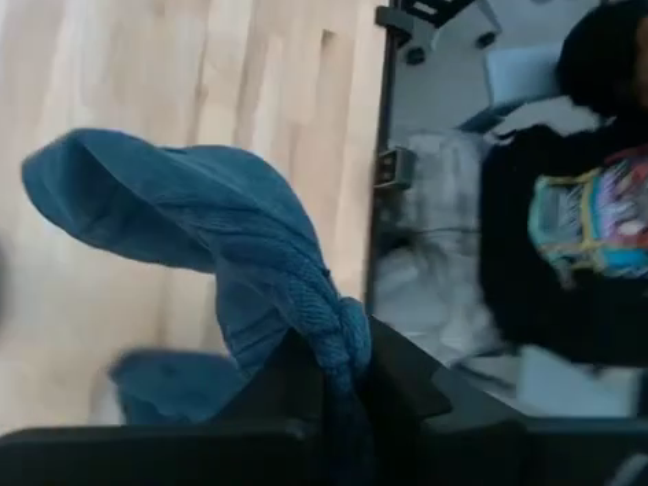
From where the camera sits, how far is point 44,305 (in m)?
0.389

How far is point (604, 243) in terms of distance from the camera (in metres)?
0.729

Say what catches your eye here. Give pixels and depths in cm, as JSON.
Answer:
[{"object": "knit hat", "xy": [330, 323], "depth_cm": 8.8}]

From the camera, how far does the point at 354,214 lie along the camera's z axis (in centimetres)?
56.3

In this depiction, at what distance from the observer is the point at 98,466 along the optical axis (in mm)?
34

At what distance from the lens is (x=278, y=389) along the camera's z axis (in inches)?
2.61

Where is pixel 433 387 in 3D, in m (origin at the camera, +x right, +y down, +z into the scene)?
(0.016, 0.021, 0.067)

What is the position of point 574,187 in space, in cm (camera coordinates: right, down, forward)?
(41.5, -9.2, 77.1)

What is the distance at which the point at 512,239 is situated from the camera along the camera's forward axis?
83.6cm

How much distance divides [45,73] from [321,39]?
0.329m

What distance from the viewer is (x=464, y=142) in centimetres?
91.8

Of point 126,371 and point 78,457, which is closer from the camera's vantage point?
point 78,457

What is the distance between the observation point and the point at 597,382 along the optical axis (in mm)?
830

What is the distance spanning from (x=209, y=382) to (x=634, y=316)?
2.264ft

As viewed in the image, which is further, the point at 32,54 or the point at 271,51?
the point at 271,51

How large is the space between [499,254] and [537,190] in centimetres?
13.2

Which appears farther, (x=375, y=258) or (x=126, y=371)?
(x=375, y=258)

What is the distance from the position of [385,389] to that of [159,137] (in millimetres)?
451
